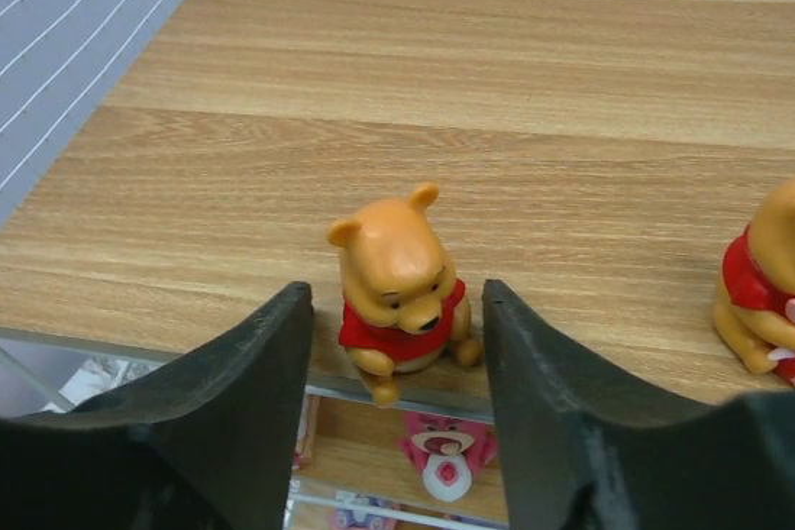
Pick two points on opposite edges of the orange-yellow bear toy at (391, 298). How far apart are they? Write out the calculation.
Real size ≈ 2.7 cm
Edges: (344, 312), (459, 279)
Apparent size = sqrt((459 - 344)^2 + (312 - 279)^2) = 120 px
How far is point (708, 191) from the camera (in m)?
0.172
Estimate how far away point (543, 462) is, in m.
0.074
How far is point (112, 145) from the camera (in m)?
0.205
